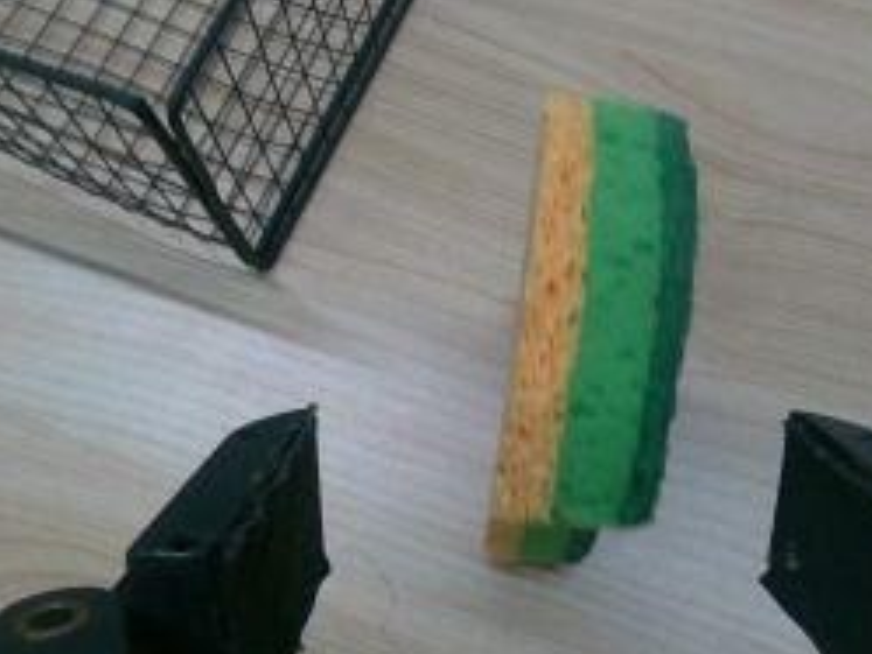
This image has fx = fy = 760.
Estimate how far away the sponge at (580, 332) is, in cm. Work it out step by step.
Actual span ≈ 2.5 cm
Edge pixels: (520, 324), (679, 347)
Apparent span = √((679 − 520)² + (347 − 324)²) = 161 px
Distance = focal length × actual span ÷ apparent span = 760 × 2.5 ÷ 161 = 11.8 cm
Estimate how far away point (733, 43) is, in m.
0.251
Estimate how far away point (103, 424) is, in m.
0.219
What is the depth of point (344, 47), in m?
0.250
